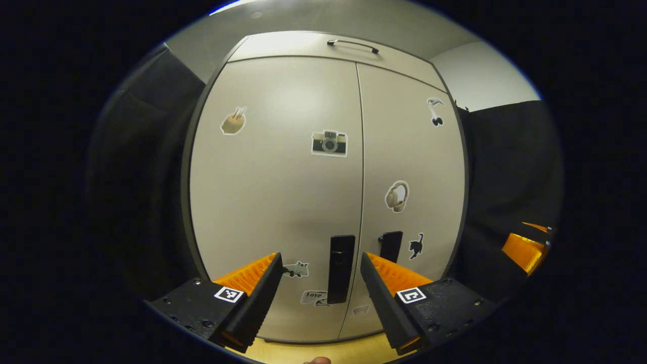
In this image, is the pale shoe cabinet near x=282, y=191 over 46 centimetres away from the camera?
no

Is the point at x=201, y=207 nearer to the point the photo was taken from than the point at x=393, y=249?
yes

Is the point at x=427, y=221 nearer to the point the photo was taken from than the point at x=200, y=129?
no

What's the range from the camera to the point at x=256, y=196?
19.3 centimetres

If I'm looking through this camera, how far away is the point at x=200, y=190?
17.9 centimetres

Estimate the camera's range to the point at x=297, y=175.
20.1 centimetres

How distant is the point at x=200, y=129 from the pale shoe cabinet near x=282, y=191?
16.9 centimetres

